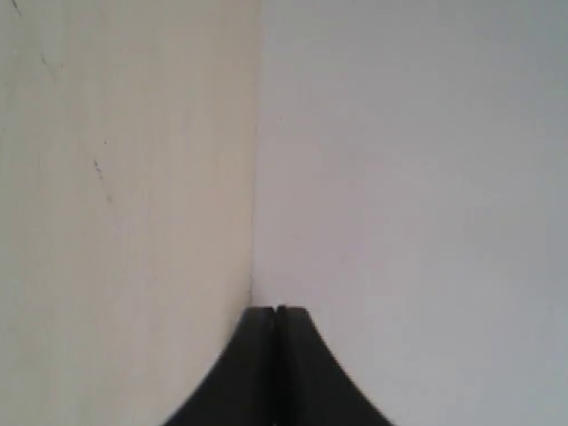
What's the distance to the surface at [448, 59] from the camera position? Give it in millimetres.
618 millimetres

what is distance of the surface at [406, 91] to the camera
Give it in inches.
25 inches

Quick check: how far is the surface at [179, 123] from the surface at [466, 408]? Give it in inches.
20 inches

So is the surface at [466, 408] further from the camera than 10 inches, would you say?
Yes

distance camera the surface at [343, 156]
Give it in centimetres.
67 centimetres

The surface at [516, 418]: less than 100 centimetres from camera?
Yes

